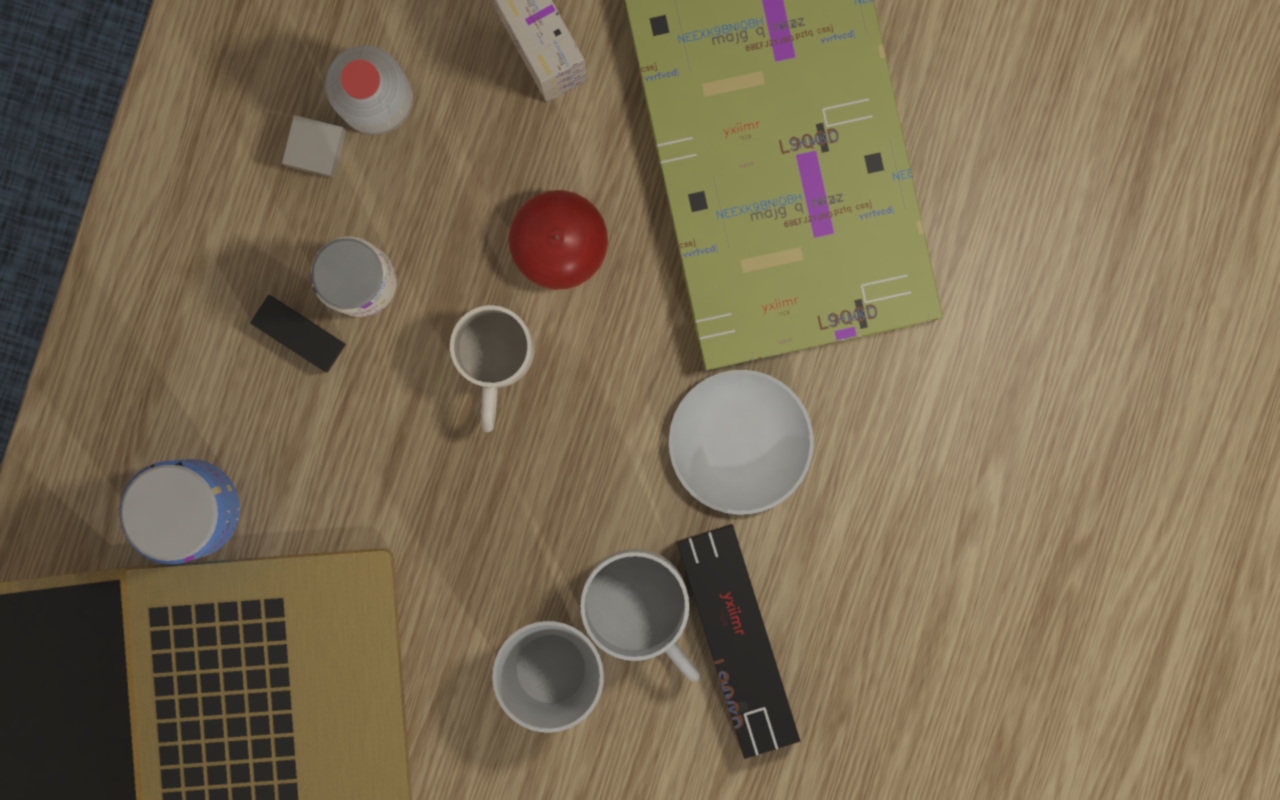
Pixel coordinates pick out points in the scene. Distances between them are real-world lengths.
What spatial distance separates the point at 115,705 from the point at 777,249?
654 millimetres

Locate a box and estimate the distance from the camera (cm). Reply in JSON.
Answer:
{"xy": [738, 641], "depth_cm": 294.2}

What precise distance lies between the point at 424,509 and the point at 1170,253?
2.134 feet

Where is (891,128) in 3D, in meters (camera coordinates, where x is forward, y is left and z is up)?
(2.928, -0.204, 0.220)

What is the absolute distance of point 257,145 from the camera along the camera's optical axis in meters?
2.98

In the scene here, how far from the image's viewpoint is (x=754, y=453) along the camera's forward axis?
2979 mm

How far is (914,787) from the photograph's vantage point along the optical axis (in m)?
2.98

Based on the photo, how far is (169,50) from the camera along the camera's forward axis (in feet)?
9.79

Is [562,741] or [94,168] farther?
[94,168]

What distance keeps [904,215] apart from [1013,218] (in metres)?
0.11

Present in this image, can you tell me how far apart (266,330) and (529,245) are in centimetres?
23.1

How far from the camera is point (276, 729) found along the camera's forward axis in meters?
2.97

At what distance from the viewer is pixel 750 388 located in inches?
117.04

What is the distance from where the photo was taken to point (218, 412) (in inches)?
117.45

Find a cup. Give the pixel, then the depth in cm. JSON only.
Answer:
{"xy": [548, 676], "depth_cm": 297.8}

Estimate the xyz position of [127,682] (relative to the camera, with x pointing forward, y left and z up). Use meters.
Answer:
(2.961, 0.420, -0.231)

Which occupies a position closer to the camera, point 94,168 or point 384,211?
point 384,211

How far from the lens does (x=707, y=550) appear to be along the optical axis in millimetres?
2942
